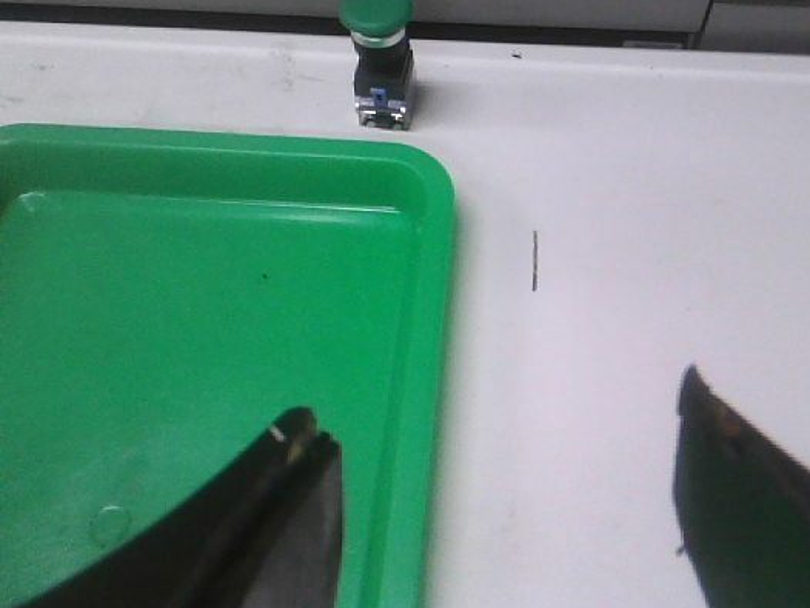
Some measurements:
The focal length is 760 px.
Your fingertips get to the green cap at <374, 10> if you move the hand 2 inches left, 2 inches up and 12 inches forward.
